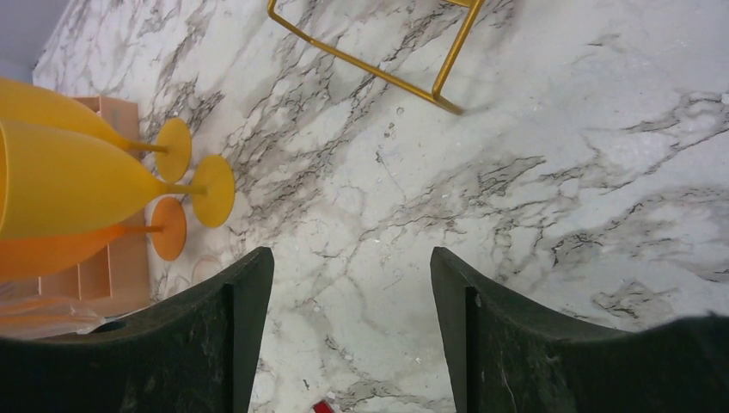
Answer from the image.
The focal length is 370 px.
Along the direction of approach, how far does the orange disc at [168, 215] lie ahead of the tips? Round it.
19 cm from the fingertips.
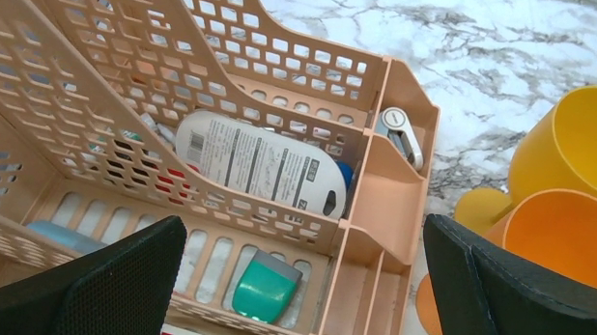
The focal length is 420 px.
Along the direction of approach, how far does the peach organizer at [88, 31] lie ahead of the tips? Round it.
21 cm from the fingertips.
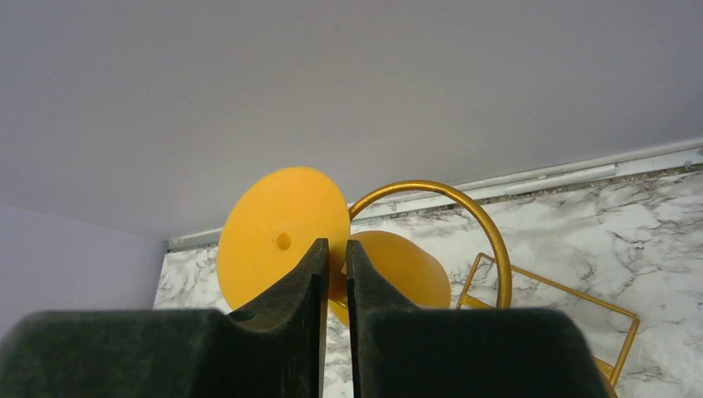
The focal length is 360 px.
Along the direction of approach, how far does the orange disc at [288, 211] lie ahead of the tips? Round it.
2 cm from the fingertips.
